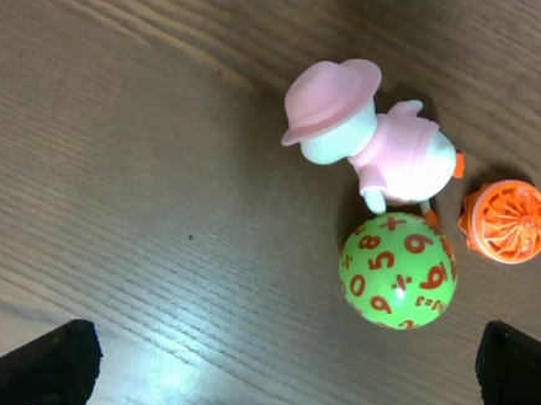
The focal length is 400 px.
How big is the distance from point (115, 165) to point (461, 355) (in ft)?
0.865

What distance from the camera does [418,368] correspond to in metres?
0.268

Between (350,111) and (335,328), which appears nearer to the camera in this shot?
(350,111)

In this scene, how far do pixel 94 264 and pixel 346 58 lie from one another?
0.211 m

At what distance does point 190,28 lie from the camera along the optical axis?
10.13 inches

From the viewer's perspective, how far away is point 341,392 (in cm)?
26.6

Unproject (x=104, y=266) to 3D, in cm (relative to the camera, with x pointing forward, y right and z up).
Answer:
(25.9, -10.7, -4.1)

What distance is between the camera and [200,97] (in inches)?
10.18

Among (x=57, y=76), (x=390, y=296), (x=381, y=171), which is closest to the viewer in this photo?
(x=390, y=296)

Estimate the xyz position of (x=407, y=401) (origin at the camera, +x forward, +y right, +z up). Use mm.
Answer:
(269, 93, -136)

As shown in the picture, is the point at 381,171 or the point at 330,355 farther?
the point at 330,355

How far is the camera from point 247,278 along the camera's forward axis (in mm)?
262

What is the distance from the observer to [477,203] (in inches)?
9.69

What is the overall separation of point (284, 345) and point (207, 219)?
9.7cm

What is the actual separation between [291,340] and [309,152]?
0.412 feet

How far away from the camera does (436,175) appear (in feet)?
0.726

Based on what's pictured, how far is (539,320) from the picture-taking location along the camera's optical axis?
0.271 m

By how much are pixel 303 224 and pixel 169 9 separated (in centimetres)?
16.4

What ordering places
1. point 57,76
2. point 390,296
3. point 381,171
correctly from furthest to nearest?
point 57,76 → point 381,171 → point 390,296

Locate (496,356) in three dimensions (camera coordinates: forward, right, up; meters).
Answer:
(0.082, 0.047, -0.032)

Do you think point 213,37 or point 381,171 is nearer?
point 381,171

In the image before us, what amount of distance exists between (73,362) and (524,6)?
0.326 metres

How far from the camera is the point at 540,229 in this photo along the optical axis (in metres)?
0.241
